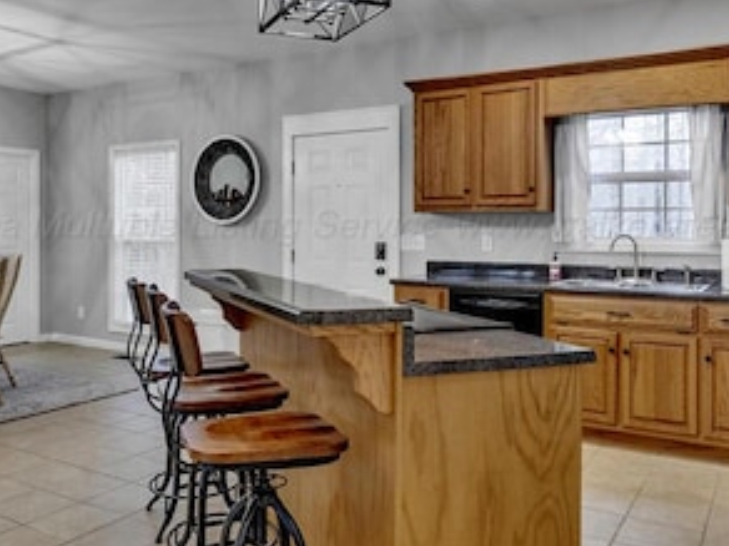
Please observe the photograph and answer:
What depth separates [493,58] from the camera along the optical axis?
16.8 ft

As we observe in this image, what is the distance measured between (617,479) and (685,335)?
85 centimetres

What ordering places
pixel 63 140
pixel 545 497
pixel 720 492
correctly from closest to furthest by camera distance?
pixel 545 497 → pixel 720 492 → pixel 63 140

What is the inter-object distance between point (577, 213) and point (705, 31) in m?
1.30

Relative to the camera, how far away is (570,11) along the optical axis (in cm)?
479

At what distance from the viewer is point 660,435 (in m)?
4.17

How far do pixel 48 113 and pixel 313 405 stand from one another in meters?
6.30

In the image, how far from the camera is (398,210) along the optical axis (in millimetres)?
5448

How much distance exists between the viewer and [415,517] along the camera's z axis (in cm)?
201

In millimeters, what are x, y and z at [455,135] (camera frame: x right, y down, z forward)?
(602, -933, 4976)

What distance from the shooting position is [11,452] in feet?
13.2

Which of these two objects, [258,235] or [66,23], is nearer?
[66,23]

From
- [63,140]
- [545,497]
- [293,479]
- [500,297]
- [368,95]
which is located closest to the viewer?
[545,497]

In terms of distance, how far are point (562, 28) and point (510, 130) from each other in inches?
31.0

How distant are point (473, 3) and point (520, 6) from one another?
32 centimetres

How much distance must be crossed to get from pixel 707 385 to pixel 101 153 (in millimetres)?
5749

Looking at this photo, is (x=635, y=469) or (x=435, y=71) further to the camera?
(x=435, y=71)

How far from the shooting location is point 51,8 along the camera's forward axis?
4.56 meters

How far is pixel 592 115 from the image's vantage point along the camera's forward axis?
4.76 m

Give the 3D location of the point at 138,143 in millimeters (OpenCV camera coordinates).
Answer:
(-2179, -1256, 6915)

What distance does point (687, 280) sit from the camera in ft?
14.8

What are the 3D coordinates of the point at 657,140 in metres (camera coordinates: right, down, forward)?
(1.80, -0.83, 4.66)
